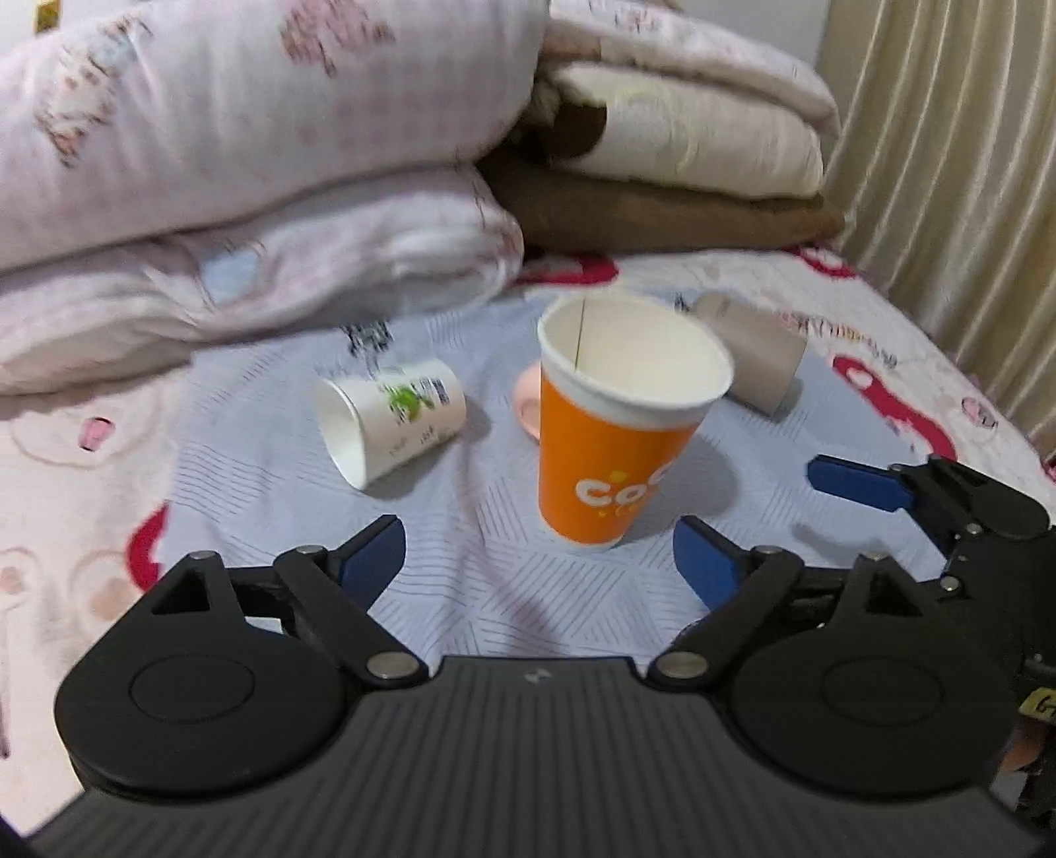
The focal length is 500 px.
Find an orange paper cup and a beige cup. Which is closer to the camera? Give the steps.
Orange paper cup: pixel (632, 370), depth ≈ 25.5 cm
Beige cup: pixel (767, 352), depth ≈ 37.2 cm
Compare the depths: 25.5 < 37.2
Closer: orange paper cup
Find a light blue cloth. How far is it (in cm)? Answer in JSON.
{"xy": [486, 582], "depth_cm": 26.8}
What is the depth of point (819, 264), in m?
0.746
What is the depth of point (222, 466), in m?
0.298
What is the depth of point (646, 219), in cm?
60.9
